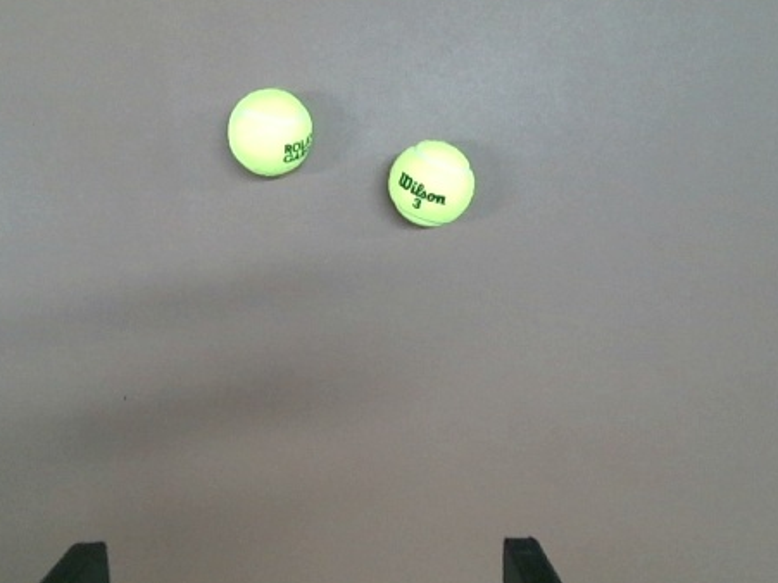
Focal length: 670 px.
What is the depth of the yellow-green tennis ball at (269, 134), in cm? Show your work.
Real size ≈ 6.6 cm
Endpoints: (269, 88), (269, 175)
Size in the image = 175 − 88 = 87 px
Depth = focal length × real size / size in the image = 670 × 6.6 / 87 = 50.8 cm
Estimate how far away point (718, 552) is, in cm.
64.9
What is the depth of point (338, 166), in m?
0.574
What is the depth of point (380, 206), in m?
0.581
